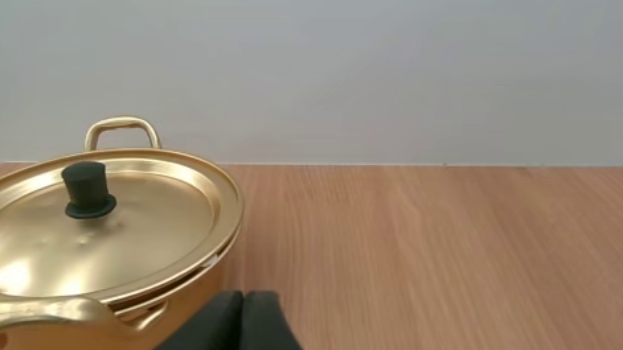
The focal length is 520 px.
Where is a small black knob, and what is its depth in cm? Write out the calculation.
Location: (90, 202)
Edges: (87, 161), (91, 217)
Span in the image = √((91 - 87)² + (217 - 161)²) = 56 px
Actual span ≈ 3.2 cm
Distance from the camera = focal length · actual span / span in the image = 520 · 3.2 / 56 = 29.7 cm
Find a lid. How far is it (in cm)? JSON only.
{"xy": [105, 226], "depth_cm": 27.7}
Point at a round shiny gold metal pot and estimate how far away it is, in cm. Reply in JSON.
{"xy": [76, 328], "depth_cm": 22.2}
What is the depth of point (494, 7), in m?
0.428
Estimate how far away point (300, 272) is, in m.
0.363
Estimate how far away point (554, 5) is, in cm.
42.7
